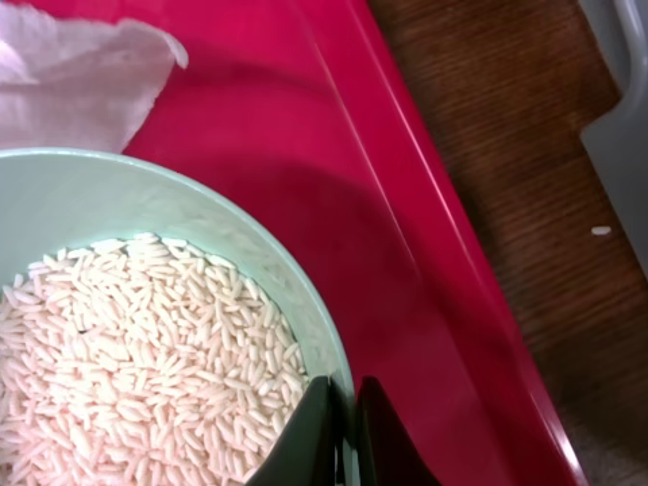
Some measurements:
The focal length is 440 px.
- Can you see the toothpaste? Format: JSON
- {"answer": false}
